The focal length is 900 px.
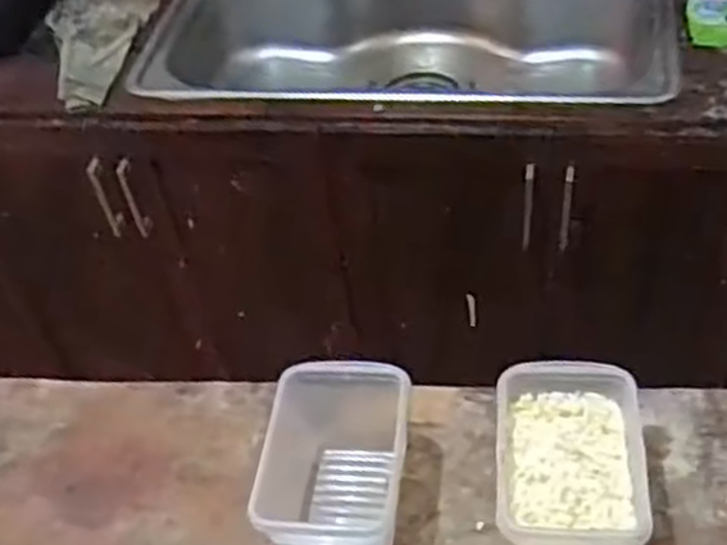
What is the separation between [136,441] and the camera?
819mm

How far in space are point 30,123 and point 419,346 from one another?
74.0 centimetres

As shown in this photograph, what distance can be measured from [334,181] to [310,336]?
0.30 m

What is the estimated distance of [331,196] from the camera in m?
1.51

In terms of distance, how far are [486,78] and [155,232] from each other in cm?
66.8

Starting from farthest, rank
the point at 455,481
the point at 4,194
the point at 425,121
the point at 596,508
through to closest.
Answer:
the point at 4,194 > the point at 425,121 > the point at 455,481 > the point at 596,508

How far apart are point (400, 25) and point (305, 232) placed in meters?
0.47

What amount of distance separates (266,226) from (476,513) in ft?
3.04

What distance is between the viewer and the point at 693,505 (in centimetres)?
69.3

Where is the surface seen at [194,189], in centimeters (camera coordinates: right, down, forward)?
(-28.0, -13.6, 152.0)

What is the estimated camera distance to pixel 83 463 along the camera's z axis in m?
0.80

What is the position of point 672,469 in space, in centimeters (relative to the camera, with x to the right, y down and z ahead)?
(25.4, 16.2, 71.5)

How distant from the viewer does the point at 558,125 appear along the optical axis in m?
1.33

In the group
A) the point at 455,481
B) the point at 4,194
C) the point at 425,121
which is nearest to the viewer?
the point at 455,481

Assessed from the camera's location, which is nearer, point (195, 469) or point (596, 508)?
point (596, 508)

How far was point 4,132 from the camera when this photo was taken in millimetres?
1495

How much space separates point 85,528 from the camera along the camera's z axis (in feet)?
2.45

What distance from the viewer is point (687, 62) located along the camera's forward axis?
1.33 meters

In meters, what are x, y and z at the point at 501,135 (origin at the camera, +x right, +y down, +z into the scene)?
(0.211, -0.207, 1.371)

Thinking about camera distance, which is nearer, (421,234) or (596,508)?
(596,508)

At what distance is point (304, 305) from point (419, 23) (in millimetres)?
587

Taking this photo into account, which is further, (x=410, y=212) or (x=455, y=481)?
(x=410, y=212)

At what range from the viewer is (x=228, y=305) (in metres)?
1.63
